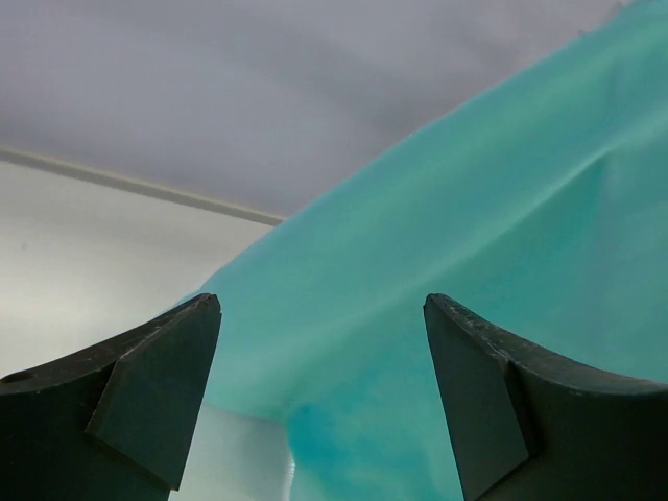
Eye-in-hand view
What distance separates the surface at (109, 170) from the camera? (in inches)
Roughly 24 inches.
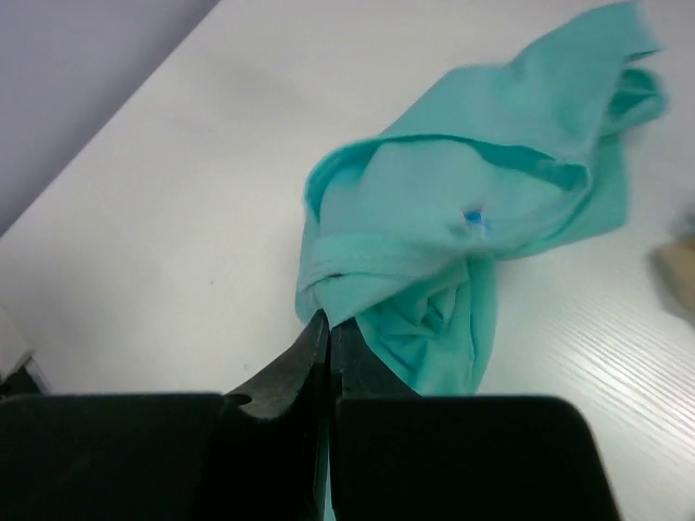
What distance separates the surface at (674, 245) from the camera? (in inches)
Roughly 10 inches.
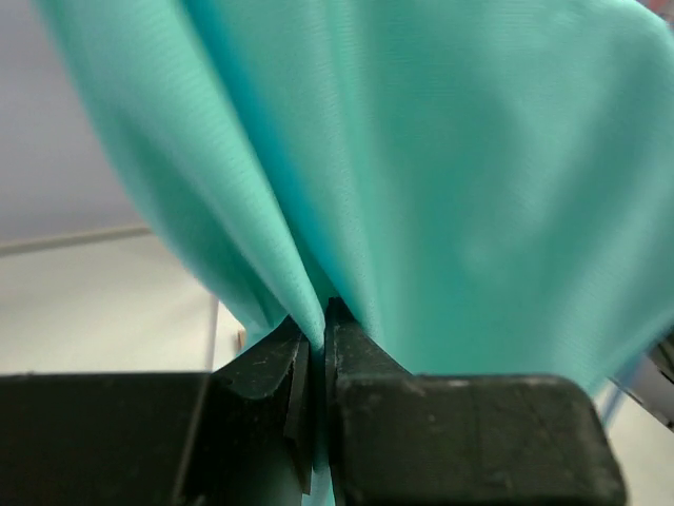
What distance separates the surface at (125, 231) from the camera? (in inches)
Roughly 25 inches.
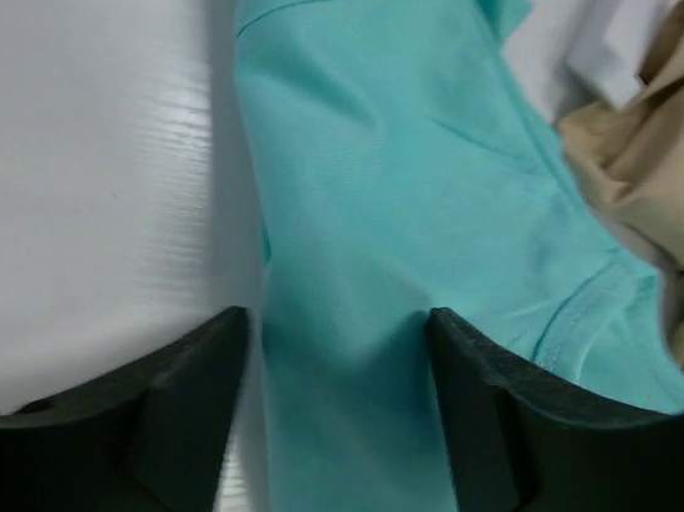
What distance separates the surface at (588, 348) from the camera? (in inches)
Roughly 7 inches.
